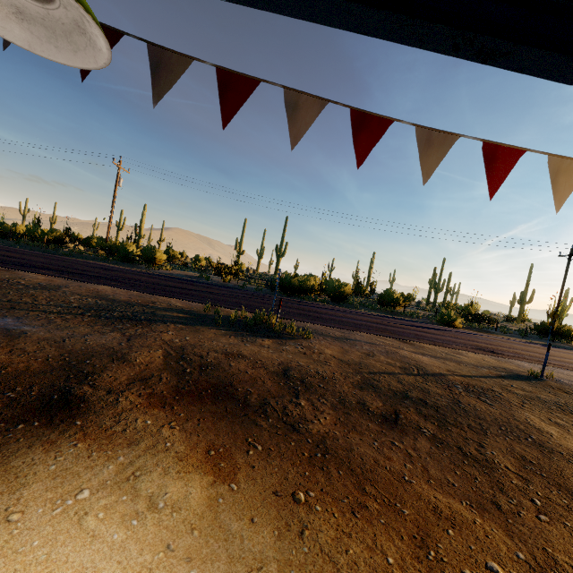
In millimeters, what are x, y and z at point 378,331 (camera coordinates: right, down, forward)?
(3651, 1799, 11398)

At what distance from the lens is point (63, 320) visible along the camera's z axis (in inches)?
233

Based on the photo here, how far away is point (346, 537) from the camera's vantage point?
228 cm

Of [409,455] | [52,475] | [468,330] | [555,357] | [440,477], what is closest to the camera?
[52,475]

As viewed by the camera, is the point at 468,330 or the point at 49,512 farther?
the point at 468,330

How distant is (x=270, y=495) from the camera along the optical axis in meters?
2.54

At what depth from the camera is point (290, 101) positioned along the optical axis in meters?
2.07

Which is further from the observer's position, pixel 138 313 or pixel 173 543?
pixel 138 313

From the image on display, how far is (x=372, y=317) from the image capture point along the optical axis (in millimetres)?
16641

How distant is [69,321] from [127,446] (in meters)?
4.39

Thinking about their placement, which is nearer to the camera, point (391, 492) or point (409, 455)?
point (391, 492)

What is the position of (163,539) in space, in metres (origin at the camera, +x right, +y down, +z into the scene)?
(-0.86, 1.76, 1.99)

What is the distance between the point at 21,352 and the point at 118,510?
11.6 ft

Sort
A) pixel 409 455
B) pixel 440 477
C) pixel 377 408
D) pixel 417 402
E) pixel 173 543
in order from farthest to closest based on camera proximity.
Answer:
pixel 417 402 > pixel 377 408 > pixel 409 455 > pixel 440 477 > pixel 173 543

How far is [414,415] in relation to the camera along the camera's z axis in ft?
15.3

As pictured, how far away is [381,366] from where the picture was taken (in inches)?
272

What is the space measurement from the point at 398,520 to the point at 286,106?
11.7 feet

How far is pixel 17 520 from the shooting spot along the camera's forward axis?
1.92 m

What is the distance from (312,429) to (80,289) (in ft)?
29.1

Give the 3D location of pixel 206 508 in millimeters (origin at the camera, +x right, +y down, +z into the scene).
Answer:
(-638, 1772, 2281)

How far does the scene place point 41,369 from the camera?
153 inches

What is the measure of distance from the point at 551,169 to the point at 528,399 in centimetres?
657

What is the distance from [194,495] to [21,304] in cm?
679
